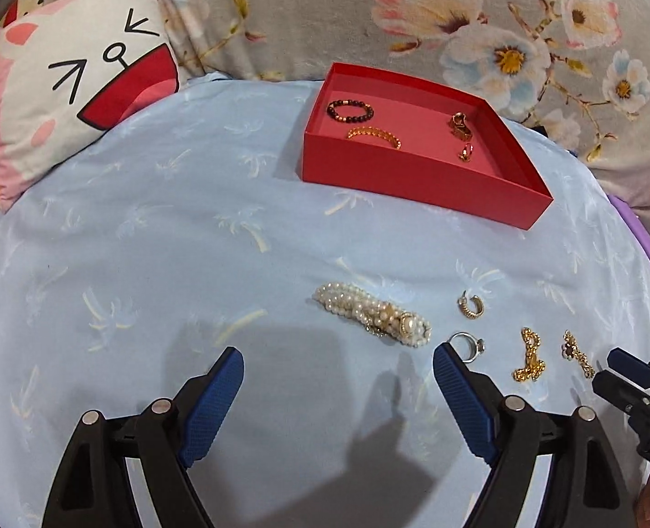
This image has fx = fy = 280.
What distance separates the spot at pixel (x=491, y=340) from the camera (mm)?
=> About 153 millimeters.
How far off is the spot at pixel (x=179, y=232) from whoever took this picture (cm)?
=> About 18.0 centimeters.
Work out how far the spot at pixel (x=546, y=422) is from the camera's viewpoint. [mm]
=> About 55 millimeters.
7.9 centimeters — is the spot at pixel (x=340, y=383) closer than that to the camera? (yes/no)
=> No.
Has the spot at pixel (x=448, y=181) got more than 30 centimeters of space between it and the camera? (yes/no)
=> No.
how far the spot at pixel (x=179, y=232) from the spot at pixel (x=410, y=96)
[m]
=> About 0.374 meters.
